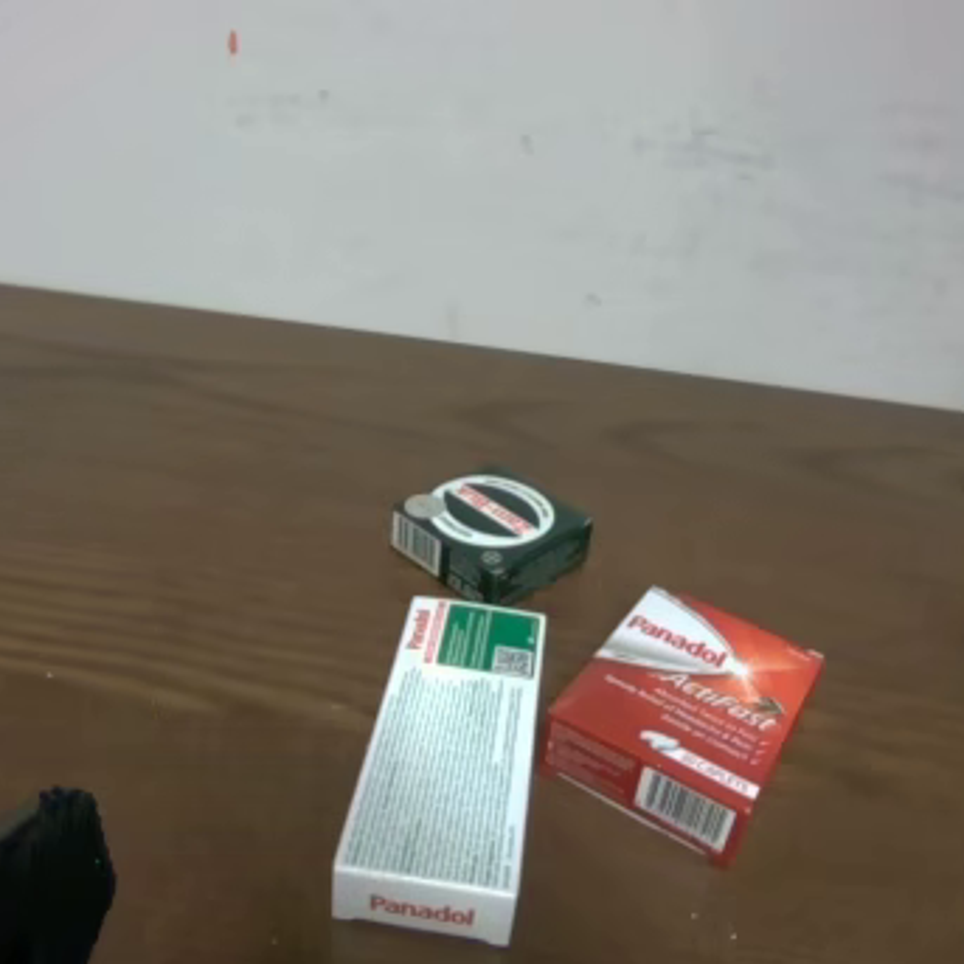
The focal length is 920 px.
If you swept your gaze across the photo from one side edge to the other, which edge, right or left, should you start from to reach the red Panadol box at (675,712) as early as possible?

Right

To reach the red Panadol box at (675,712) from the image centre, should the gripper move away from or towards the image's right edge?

Towards

